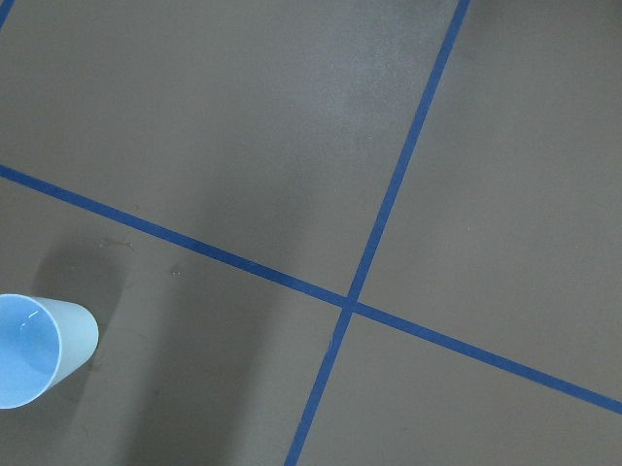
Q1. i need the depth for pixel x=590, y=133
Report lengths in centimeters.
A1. 41.6 centimetres

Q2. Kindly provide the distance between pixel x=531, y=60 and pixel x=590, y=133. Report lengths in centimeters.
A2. 8.8 centimetres

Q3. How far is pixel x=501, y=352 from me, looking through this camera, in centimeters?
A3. 39.5 centimetres

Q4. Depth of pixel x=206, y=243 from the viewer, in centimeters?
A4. 39.7 centimetres

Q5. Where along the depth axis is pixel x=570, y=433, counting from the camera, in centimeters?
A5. 39.0 centimetres

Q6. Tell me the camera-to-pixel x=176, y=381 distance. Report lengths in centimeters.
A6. 38.5 centimetres

